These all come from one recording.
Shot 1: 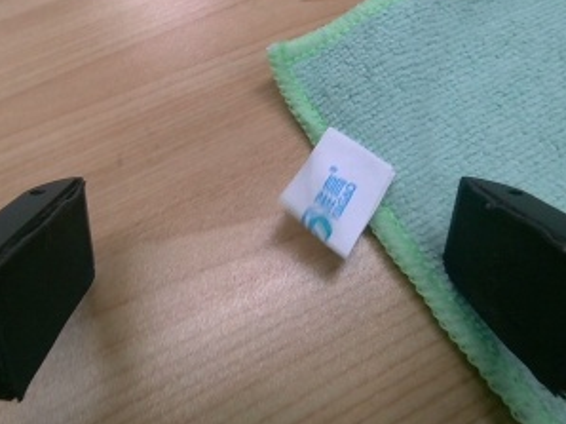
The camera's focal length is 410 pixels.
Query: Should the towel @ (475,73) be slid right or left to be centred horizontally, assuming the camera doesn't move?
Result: left
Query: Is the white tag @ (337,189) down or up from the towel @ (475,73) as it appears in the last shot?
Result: down
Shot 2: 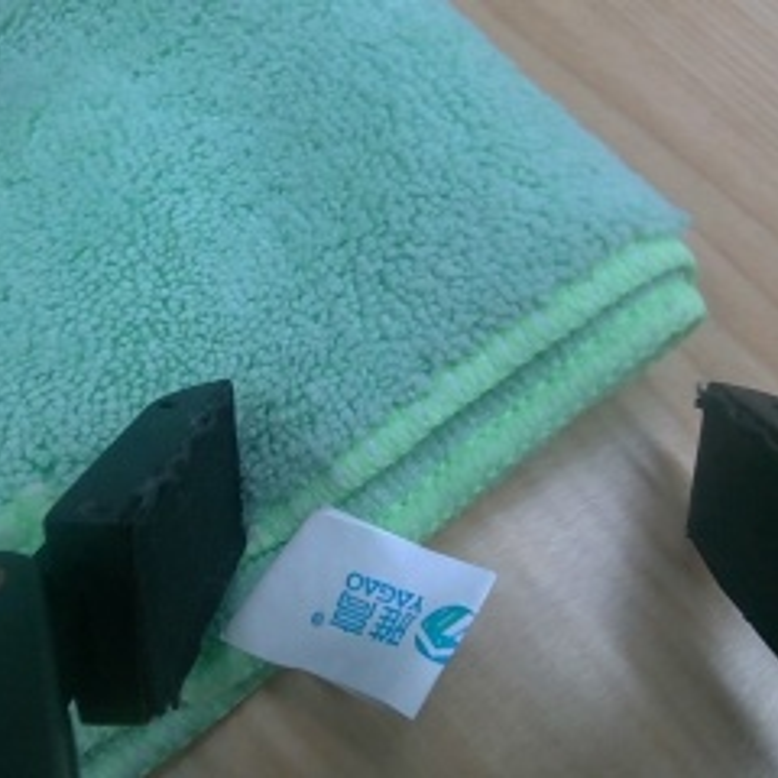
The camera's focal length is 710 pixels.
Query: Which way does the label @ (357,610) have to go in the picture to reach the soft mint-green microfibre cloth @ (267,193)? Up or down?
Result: up
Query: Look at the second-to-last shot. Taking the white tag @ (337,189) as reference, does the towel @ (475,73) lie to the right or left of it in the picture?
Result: right
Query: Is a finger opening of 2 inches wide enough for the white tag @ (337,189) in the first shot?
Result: yes
